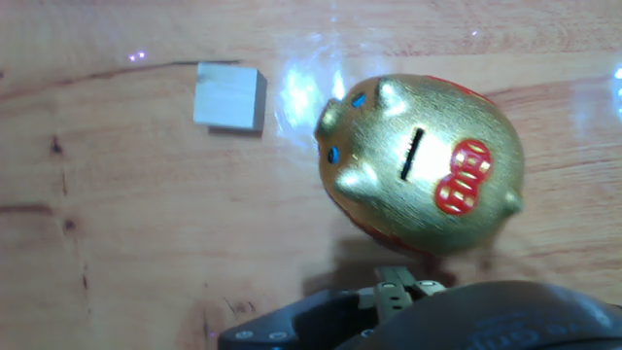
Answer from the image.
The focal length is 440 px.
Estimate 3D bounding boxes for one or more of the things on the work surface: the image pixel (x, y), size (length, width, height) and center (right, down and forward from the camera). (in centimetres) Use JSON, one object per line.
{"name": "gold piggy bank", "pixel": [421, 163], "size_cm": [14.3, 11.9, 12.3], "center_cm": [7.6, -0.9, 34.7]}
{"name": "white cube", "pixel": [226, 96], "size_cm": [5.5, 5.2, 4.9], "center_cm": [-6.8, -6.6, 39.1]}

